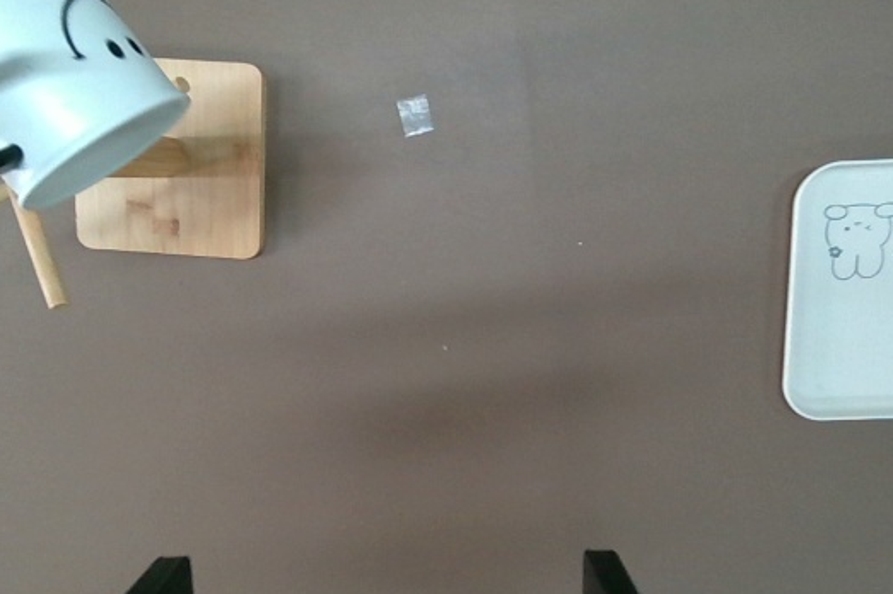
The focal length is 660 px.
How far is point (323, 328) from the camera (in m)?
0.58
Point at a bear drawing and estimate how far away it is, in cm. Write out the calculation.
Pixel: (859, 229)
Endpoints: (861, 203), (866, 276)
Span in pixels = √((866 − 861)² + (276 − 203)²) = 73 px
Real span ≈ 6.1 cm
Depth = focal length × real span / span in pixels = 660 × 6.1 / 73 = 55.2 cm
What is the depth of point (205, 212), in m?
0.56
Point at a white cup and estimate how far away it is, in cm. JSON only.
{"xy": [50, 79], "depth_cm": 26.9}
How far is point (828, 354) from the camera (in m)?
0.56
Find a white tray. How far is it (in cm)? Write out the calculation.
Pixel: (881, 289)
Endpoints: (879, 161), (879, 417)
Span in pixels = 417 − 161 = 256 px
Real span ≈ 21.8 cm
Depth = focal length × real span / span in pixels = 660 × 21.8 / 256 = 56.2 cm
